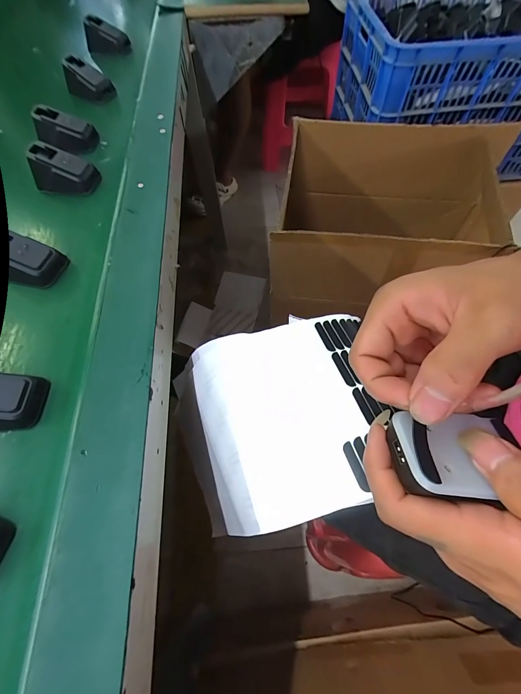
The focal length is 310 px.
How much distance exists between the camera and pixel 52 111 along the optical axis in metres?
0.392

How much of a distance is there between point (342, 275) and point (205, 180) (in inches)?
24.99

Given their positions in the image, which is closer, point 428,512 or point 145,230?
point 428,512

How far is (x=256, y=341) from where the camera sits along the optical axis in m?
0.303

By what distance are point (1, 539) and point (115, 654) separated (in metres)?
0.103

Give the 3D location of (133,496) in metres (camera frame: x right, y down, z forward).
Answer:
(-0.086, 0.101, 0.208)

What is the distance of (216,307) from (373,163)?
0.662m

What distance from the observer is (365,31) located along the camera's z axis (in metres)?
0.665

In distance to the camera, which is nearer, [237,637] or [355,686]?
[355,686]

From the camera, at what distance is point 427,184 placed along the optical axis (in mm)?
769

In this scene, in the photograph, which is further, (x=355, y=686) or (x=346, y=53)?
(x=346, y=53)

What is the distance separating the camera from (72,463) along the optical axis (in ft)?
0.720

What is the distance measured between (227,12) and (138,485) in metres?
0.902

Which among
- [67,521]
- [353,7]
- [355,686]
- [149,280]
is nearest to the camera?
[67,521]

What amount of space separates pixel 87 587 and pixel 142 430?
9.6cm

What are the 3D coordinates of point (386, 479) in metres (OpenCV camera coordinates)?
(0.061, 0.065, 0.150)

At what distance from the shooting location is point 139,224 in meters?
0.335

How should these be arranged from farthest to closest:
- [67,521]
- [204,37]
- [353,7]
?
[353,7] → [204,37] → [67,521]

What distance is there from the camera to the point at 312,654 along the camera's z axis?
51.8cm

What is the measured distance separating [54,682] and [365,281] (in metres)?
0.636

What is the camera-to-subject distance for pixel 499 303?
0.144 meters

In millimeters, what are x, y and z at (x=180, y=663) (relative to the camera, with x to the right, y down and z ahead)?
(-135, 539, 523)

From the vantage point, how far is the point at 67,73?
1.519 ft
